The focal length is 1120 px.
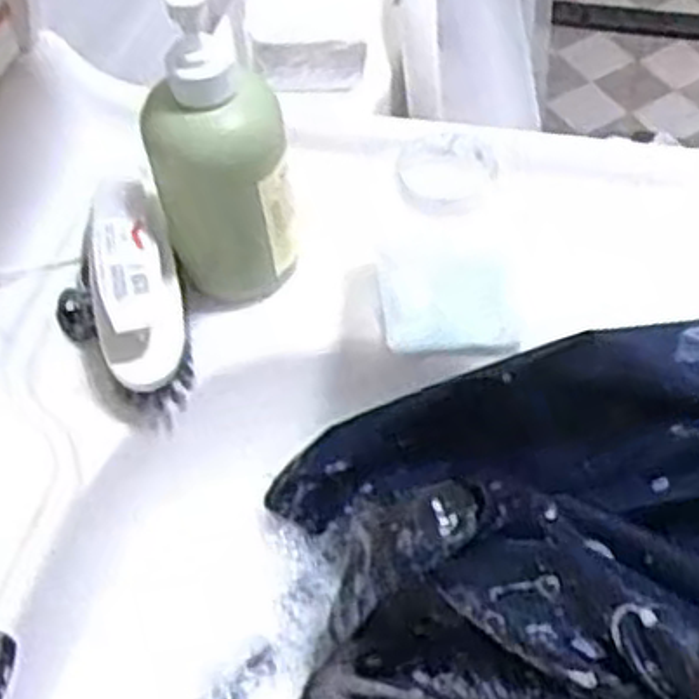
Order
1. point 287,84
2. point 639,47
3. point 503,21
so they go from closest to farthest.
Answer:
point 287,84
point 503,21
point 639,47

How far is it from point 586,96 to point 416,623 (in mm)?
1571

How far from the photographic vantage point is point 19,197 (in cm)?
63.9

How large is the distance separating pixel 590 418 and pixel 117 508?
25.5 cm

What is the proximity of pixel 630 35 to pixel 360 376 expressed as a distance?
1638 mm

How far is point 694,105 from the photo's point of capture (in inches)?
76.38

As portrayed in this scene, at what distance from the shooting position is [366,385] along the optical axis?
62.2 cm

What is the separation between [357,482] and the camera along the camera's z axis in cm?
61.8

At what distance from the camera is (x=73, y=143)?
2.193ft

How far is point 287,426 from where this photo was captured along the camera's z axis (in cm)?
63.1

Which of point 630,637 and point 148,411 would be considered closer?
point 630,637

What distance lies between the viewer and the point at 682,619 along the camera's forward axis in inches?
17.38

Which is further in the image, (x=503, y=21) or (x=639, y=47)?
(x=639, y=47)

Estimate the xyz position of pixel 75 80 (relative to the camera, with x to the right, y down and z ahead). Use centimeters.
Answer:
(-15.8, -15.6, 67.3)

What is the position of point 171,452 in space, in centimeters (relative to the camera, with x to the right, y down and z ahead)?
(-9.5, 5.6, 62.3)

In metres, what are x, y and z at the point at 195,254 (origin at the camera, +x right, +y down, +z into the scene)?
(-0.084, -0.052, 0.632)

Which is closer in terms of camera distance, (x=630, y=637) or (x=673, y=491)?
(x=630, y=637)

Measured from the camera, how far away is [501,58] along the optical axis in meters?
1.081

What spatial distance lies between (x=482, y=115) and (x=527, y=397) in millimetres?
580

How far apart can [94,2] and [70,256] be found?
331mm

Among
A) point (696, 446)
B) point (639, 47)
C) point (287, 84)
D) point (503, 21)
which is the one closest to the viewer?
point (696, 446)

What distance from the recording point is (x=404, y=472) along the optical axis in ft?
1.997

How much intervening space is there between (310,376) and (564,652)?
0.220m
